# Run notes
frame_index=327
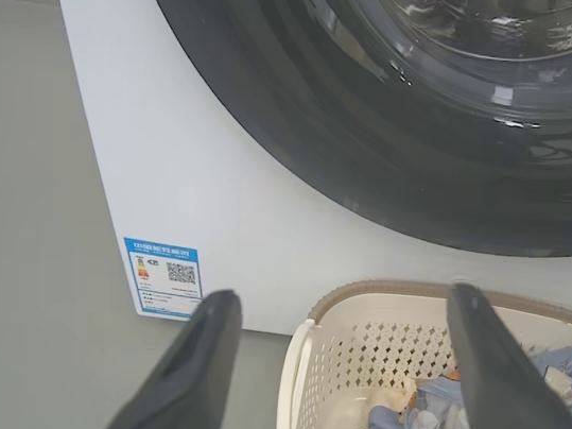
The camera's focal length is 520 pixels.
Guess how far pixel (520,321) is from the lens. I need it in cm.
46.3 centimeters.

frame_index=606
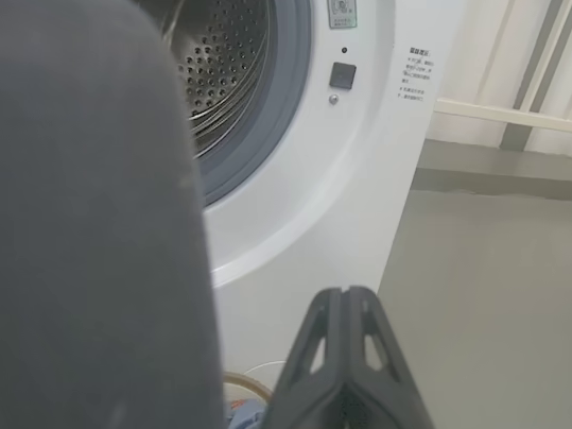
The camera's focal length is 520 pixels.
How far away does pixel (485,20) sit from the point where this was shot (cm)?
139.3 centimeters.

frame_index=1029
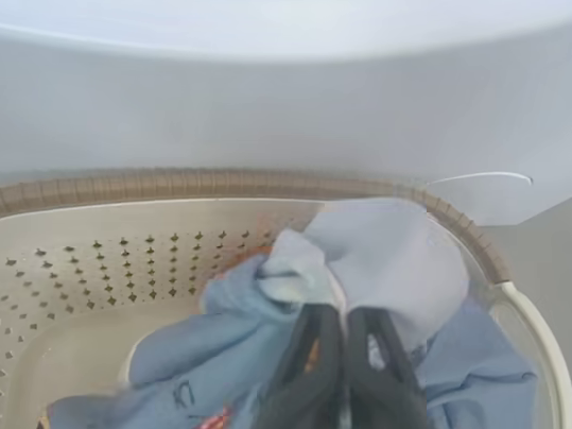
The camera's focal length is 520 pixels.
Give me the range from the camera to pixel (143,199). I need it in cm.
25.0 centimeters.

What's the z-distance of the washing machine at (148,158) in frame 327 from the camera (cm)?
42.6 centimeters.

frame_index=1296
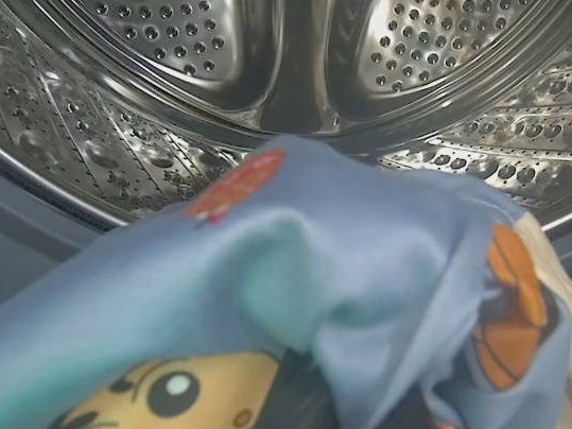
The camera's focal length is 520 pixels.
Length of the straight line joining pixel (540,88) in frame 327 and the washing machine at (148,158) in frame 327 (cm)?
29.4 centimeters.

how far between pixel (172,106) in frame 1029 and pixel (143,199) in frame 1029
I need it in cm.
5.9 centimeters.

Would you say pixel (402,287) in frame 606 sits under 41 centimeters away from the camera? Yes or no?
No.

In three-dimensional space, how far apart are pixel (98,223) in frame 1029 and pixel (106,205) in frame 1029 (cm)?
1.3 centimeters.

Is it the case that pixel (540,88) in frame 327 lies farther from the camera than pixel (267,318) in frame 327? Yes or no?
No.

